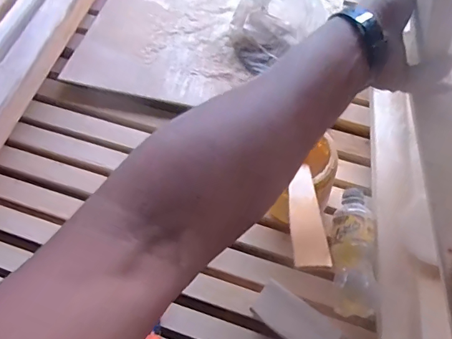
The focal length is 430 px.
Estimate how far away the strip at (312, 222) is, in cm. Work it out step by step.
Edges: (302, 164), (322, 267)
True size ≈ 10.4 cm
Size in the image = √((322 - 302)² + (267 - 164)²) = 105 px
Depth = focal length · true size / size in the image = 430 · 10.4 / 105 = 42.6 cm
